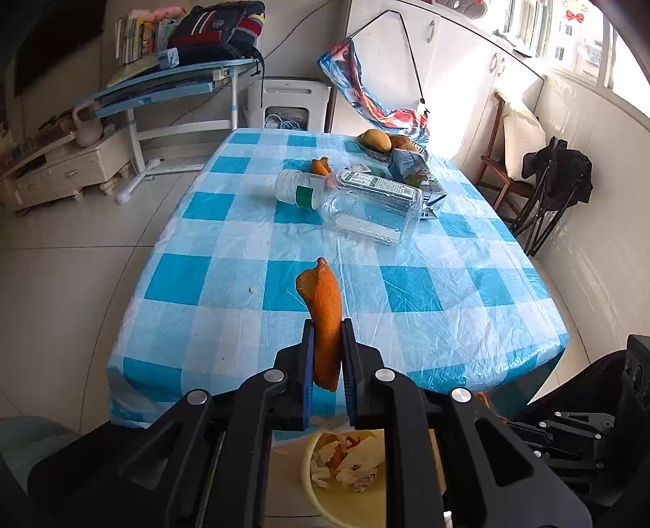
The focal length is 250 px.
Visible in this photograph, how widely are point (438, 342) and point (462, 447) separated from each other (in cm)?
15.8

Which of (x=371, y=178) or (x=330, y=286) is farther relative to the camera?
(x=371, y=178)

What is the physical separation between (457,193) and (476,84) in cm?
103.8

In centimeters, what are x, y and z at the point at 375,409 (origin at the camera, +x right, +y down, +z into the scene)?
(1.6, 4.4, 6.6)

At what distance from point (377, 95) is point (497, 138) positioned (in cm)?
74.4

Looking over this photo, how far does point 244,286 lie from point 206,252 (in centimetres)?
5.8

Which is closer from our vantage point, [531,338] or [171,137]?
[531,338]

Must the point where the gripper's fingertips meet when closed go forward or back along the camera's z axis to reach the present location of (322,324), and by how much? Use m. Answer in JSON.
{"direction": "back", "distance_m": 0.020}

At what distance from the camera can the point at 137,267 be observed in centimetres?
70.4

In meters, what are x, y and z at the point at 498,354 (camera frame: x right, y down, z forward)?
(0.161, 0.084, 0.178)

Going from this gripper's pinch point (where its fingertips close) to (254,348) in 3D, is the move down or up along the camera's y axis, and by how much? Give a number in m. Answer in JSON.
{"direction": "down", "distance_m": 0.026}

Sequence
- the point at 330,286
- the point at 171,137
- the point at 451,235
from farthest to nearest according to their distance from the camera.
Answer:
1. the point at 171,137
2. the point at 451,235
3. the point at 330,286

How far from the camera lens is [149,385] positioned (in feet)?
0.447

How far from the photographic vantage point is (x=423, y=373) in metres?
0.167

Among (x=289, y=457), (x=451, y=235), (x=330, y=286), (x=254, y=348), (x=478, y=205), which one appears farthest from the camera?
(x=289, y=457)

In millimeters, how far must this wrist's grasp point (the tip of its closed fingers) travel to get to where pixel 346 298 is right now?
84

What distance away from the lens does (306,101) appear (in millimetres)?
917

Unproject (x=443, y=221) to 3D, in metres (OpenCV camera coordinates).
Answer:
(0.166, -0.059, 0.316)

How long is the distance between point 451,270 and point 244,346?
0.728 feet

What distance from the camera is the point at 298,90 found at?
87.8 centimetres

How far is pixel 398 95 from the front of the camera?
0.899m

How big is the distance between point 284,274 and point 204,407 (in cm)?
16.5

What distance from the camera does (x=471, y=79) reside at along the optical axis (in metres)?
0.813

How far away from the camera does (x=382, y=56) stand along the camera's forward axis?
0.765 meters

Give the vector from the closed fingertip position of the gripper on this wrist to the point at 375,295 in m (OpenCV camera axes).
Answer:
(0.046, -0.007, 0.087)

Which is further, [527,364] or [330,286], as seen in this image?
[527,364]

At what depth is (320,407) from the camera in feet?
0.492
